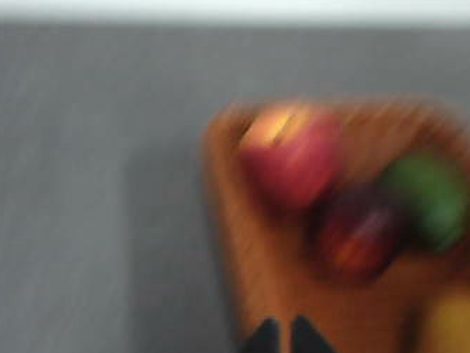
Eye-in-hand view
Can you estimate how wide the green fruit seen at (434,189) actually is? Give it in centimeters. Roughly is fine. -> 7
